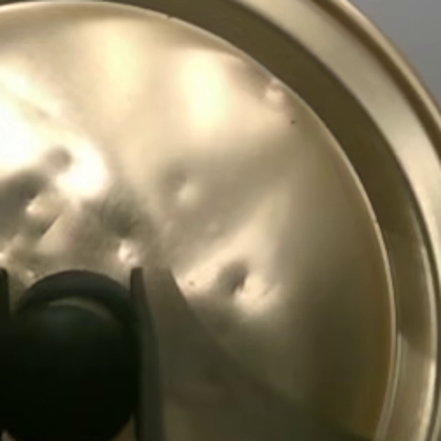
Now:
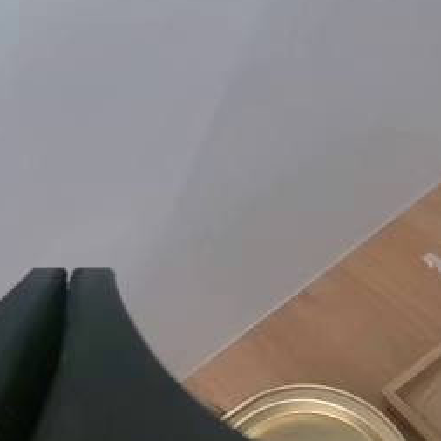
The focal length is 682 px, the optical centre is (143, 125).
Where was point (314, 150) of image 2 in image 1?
out of view
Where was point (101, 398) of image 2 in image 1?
on the gripper
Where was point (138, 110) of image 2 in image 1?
hidden
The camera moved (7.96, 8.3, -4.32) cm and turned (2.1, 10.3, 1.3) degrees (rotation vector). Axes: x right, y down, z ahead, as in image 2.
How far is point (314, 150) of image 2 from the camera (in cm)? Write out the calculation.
Same point in image 1: out of view, so can't triangulate
Estimated depth ≈ 61.5 cm
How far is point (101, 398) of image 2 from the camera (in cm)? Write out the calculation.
Same point in image 1: it moves with the camera, so can't triangulate
Estimated depth ≈ 7.0 cm
